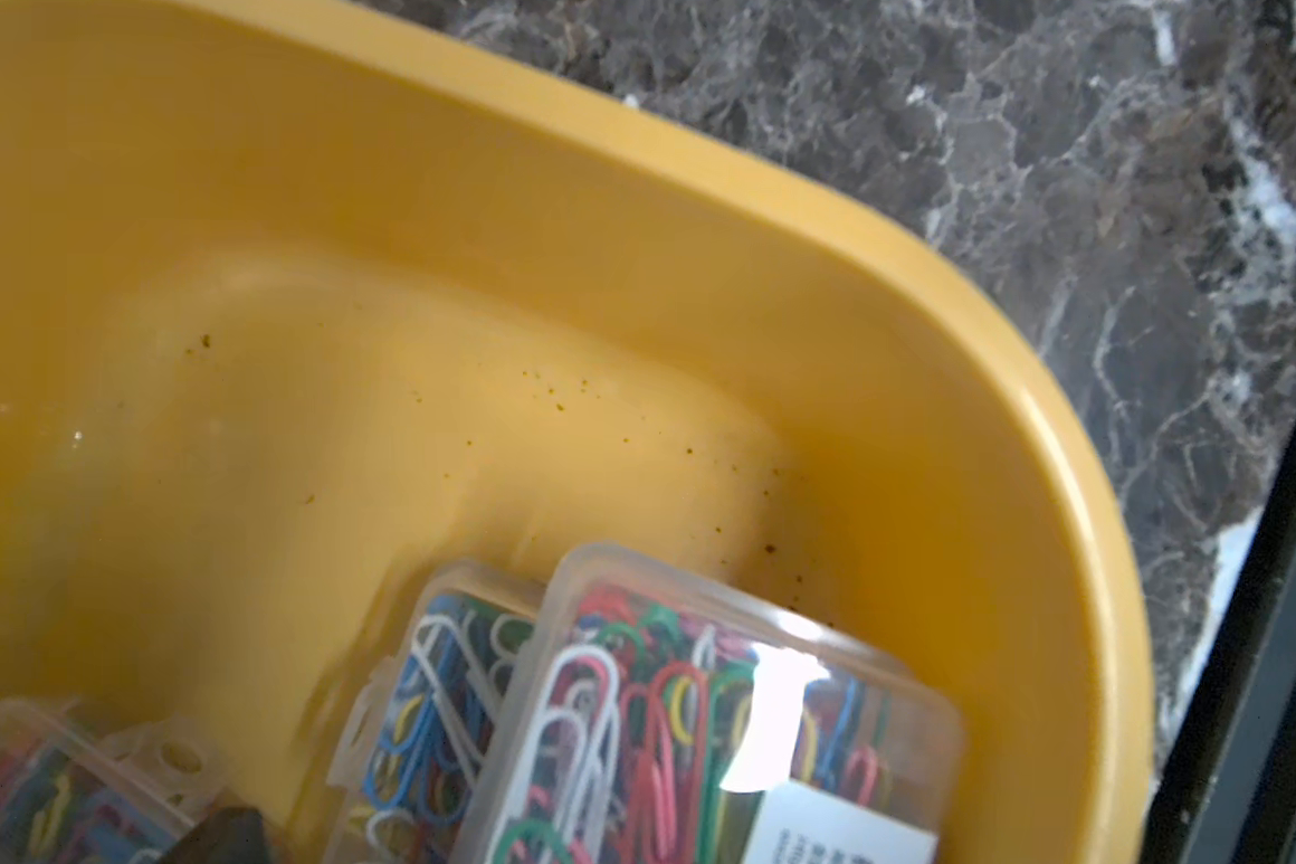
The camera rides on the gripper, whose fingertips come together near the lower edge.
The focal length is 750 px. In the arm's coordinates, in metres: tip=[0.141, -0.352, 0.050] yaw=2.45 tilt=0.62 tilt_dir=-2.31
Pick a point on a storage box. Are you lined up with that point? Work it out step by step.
Storage box: pixel (380, 47)
Where the gripper would land if lowered straight down: (631, 848)
Offset right in the image ≈ -0.027 m
Offset up in the image ≈ 0.084 m
Image right, in the arm's axes = (cos(yaw), sin(yaw)) = (cos(2.45), sin(2.45)) = (-0.770, 0.638)
Image up, in the arm's axes = (-sin(yaw), cos(yaw)) = (-0.638, -0.770)
Move = offset right × image right + offset up × image up = -0.027 × (-0.770, 0.638) + 0.084 × (-0.638, -0.770) = (-0.033, -0.082) m
New position = tip + move = (0.141, -0.352) + (-0.033, -0.082) = (0.108, -0.434) m
Distance to move = √((-0.033)² + (-0.082)²) = 0.088 m
Lined up (within 0.02 m)? 0.088 ≥ 0.02, so no
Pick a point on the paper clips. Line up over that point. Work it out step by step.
Paper clips: pixel (682, 776)
Where the gripper would land if lowered straight down: (631, 848)
Offset right in the image ≈ 0.006 m
Offset up in the image ≈ 0.012 m
Image right, in the arm's axes = (cos(yaw), sin(yaw)) = (cos(2.45), sin(2.45)) = (-0.770, 0.638)
Image up, in the arm's axes = (-sin(yaw), cos(yaw)) = (-0.638, -0.770)
Move = offset right × image right + offset up × image up = 0.006 × (-0.770, 0.638) + 0.012 × (-0.638, -0.770) = (-0.012, -0.005) m
New position = tip + move = (0.141, -0.352) + (-0.012, -0.005) = (0.129, -0.357) m
Distance to move = √((-0.012)² + (-0.005)²) = 0.013 m
Lined up before the move (within 0.02 m)? 0.013 < 0.02, so yes
